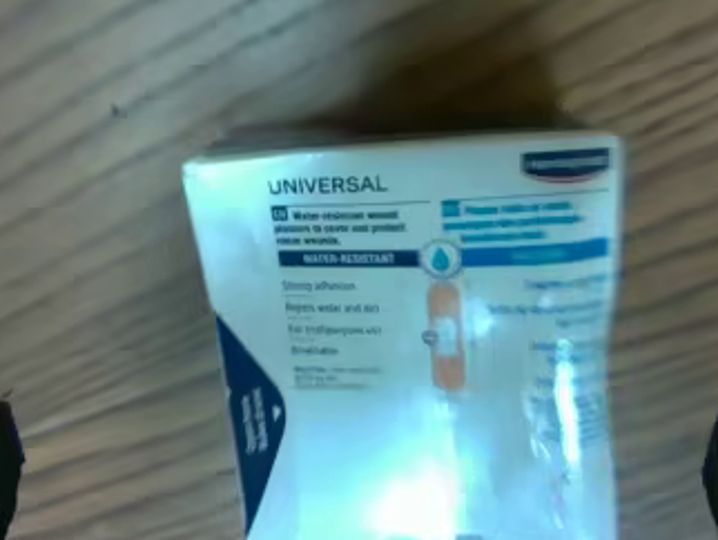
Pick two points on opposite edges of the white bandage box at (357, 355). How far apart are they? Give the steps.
Real span ≈ 7.4 cm
Edge pixels: (221, 355), (605, 355)
Span in the image = 605 − 221 = 384 px
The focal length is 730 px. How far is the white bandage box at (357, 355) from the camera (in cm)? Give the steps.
Depth = focal length × real span / span in the image = 730 × 7.4 / 384 = 14.1 cm
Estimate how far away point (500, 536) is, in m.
0.148
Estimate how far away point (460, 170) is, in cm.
12.8
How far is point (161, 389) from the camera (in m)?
0.183
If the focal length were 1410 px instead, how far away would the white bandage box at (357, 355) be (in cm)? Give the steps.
Depth = focal length × real span / span in the image = 1410 × 7.4 / 384 = 27.2 cm
